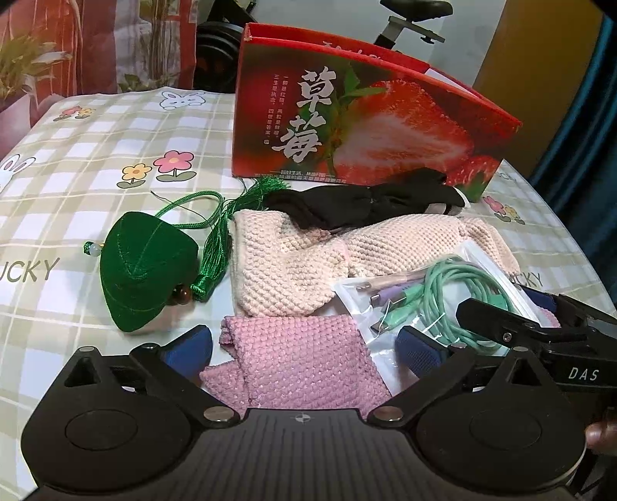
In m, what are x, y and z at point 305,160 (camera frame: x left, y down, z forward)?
(-0.002, -0.092, 0.252)

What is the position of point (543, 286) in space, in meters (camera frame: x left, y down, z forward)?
(-0.281, 0.029, 0.249)

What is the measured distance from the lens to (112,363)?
0.254ft

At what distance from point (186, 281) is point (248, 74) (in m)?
0.16

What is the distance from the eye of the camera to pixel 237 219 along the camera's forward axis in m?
0.17

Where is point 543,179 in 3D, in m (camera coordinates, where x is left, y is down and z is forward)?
(-0.750, -0.258, 0.640)

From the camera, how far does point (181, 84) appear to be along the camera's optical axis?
761mm

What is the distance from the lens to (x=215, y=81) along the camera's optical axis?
2.939ft

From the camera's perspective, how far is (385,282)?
7.17 inches

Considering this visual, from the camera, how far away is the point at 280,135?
0.746ft

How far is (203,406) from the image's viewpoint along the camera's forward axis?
62 mm

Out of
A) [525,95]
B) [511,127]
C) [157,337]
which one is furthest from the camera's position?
[525,95]

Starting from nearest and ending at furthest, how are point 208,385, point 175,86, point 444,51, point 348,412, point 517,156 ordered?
point 348,412 → point 208,385 → point 517,156 → point 175,86 → point 444,51

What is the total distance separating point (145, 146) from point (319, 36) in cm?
28.7

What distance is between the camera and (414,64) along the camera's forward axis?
0.37 m

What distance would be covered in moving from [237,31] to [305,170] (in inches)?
35.74

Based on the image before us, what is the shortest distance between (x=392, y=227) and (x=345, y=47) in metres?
0.33

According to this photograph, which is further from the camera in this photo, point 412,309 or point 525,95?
point 525,95

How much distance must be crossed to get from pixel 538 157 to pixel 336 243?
34.80 inches

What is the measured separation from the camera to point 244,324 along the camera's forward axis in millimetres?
141

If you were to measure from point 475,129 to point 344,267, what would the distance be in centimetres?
21.5

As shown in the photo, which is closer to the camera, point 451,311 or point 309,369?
point 309,369

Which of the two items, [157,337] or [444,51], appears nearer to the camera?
[157,337]
